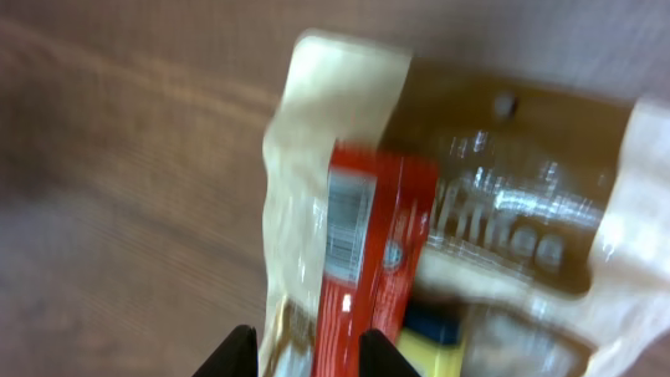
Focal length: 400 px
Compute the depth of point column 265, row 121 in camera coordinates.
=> 16.6 cm.
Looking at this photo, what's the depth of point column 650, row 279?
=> 11.5 cm.
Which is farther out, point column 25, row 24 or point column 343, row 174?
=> Point column 25, row 24.
